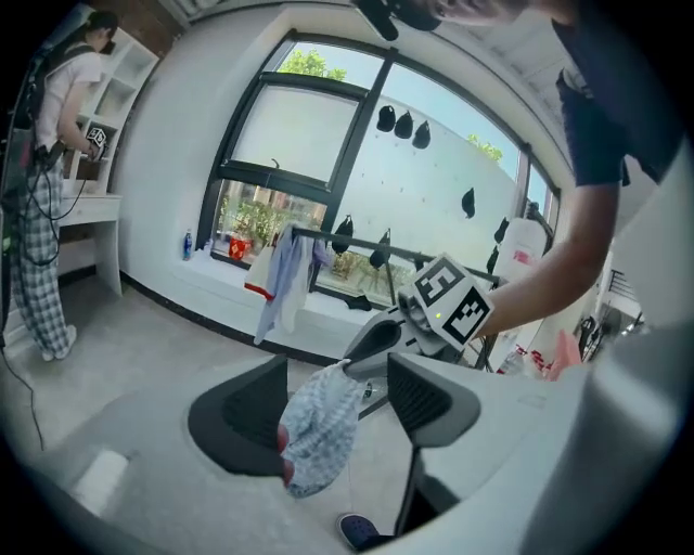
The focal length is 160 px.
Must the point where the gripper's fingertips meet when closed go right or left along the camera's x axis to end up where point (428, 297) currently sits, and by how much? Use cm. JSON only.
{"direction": "right", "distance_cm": 8.7}

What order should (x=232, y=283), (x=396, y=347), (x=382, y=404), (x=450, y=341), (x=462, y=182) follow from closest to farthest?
(x=450, y=341) → (x=396, y=347) → (x=382, y=404) → (x=232, y=283) → (x=462, y=182)

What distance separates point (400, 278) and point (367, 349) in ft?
3.885

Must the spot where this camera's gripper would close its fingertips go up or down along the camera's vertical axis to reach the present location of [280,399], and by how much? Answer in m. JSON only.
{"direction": "down", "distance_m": 0.020}

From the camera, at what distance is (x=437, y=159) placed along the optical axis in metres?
1.030

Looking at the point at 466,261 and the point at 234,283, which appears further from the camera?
the point at 466,261

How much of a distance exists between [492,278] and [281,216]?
1224 mm

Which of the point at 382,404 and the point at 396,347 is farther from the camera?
the point at 382,404

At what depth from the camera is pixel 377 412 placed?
0.772 metres

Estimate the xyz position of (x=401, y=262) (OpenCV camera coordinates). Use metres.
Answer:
(0.460, -0.088, 1.237)

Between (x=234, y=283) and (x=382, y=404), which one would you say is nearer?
(x=382, y=404)

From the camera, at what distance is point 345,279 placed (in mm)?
1252

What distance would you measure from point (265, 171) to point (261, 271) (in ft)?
2.939

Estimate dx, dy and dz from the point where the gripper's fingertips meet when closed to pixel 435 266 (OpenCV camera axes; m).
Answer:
(0.104, -0.063, 0.074)

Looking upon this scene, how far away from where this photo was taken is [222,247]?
1142 millimetres

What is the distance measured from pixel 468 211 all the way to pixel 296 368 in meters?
1.775

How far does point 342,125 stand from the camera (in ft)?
3.016

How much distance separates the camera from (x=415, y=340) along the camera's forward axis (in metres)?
0.181

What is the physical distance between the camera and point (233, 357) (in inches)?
32.20

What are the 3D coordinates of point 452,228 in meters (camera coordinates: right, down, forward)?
(0.906, -0.380, 1.180)

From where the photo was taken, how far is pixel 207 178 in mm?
877

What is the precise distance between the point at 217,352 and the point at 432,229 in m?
1.723

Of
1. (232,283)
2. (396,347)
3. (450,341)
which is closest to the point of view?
(450,341)

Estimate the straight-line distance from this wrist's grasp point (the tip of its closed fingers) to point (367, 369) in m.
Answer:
0.101

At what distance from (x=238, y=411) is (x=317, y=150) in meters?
1.296

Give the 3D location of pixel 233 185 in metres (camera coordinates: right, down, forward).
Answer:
(-0.835, -0.677, 1.032)

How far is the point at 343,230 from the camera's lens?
3.674ft
